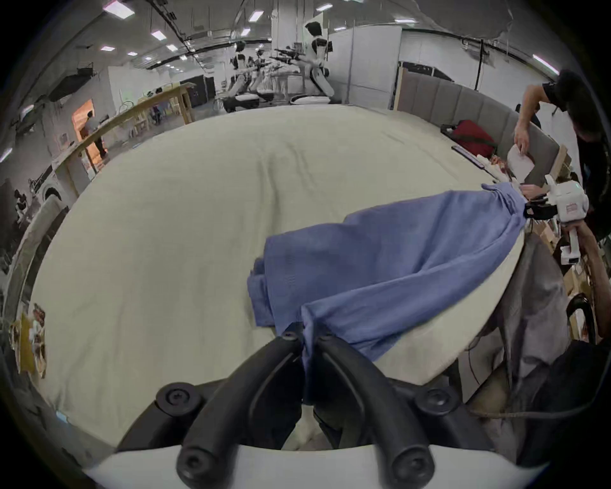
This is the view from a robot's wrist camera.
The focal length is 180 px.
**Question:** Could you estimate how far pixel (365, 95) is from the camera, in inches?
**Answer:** approximately 88.8 inches

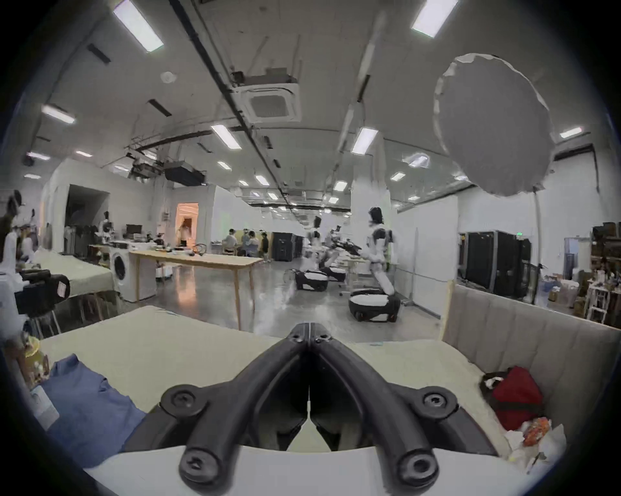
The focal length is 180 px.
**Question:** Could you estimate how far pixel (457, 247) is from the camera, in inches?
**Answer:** approximately 76.2 inches

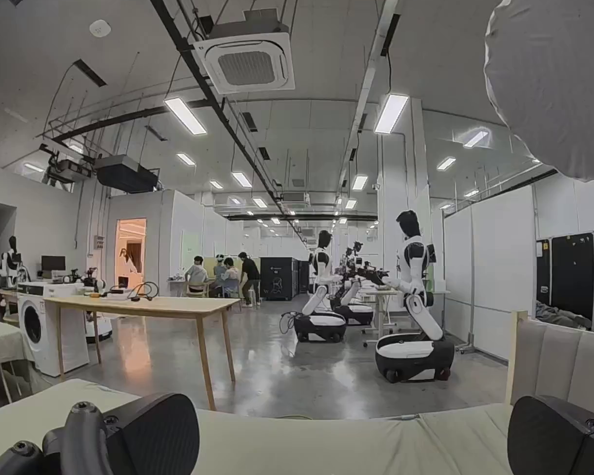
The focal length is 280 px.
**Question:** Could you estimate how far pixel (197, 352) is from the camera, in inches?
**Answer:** approximately 128.6 inches

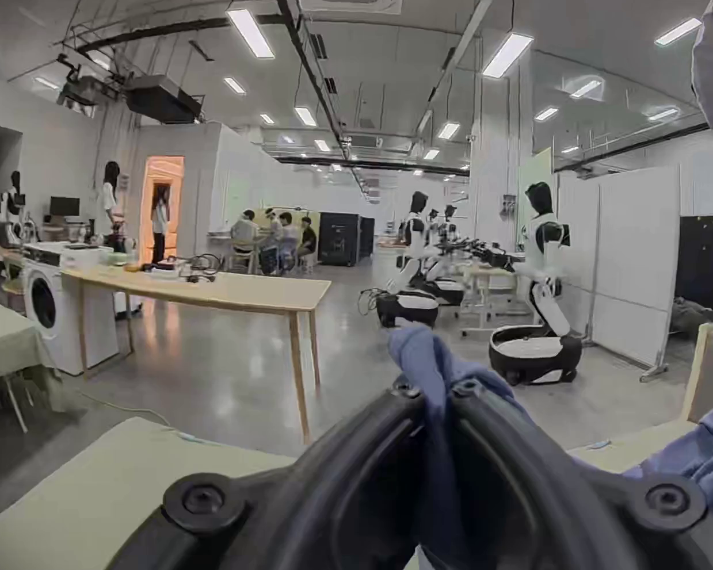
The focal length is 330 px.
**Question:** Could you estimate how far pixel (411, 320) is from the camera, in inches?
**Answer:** approximately 141.6 inches

